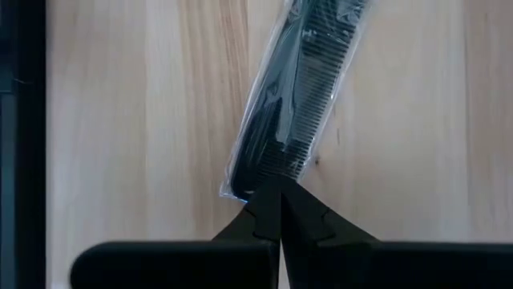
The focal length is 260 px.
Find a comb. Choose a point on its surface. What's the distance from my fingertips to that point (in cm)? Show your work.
Where the fingertips would meet: at (280, 187), depth: about 10.9 cm
Comb: at (294, 91), depth: about 10.6 cm
Ahead = object depth - fingertip depth = 10.6 - 10.9 = -0.3 cm
Right of the fingertips: about 0.5 cm
Down from the fingertips: about -3.9 cm
Straight-line distance = sqrt(ahead^2 + right^2 + down^2) = sqrt((-0.3)^2 + 0.5^2 + (-3.9)^2) = 3.9 cm
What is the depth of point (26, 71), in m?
0.112
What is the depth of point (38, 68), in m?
0.113
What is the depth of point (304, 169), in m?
0.107
